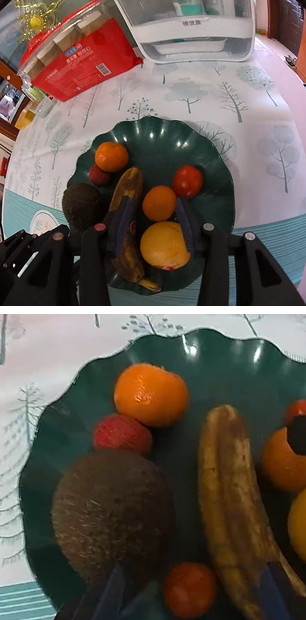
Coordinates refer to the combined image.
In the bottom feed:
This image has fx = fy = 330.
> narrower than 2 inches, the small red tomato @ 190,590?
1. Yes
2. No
1.
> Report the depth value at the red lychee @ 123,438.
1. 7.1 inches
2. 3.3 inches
1.
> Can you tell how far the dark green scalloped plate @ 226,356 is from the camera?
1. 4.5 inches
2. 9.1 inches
2.
